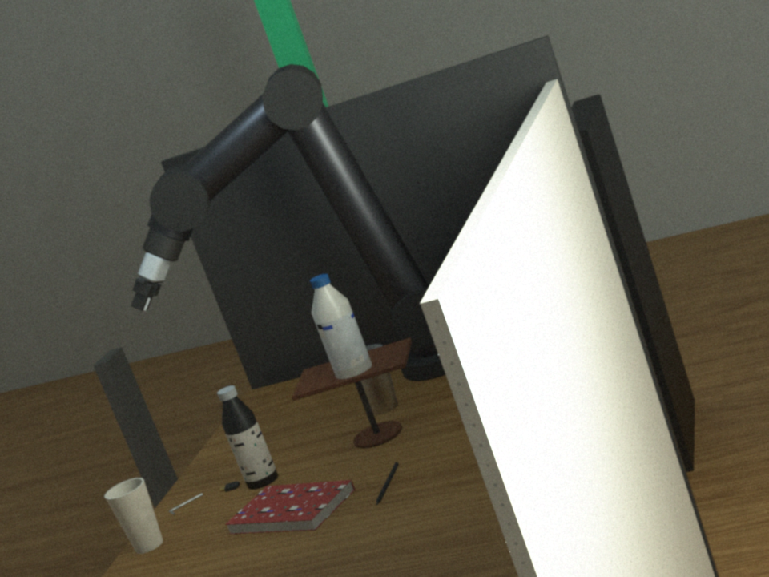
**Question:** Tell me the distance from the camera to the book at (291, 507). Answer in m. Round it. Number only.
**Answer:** 2.0

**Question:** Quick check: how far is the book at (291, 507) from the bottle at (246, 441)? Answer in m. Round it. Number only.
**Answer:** 0.2

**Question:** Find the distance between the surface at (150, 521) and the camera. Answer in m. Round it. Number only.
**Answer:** 2.1

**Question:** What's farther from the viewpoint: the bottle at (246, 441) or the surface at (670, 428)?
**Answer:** surface at (670, 428)

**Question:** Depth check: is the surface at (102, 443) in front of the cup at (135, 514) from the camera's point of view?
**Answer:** No

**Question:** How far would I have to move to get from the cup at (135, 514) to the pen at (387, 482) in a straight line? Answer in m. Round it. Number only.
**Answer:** 0.4

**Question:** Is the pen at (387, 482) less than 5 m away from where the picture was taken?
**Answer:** Yes

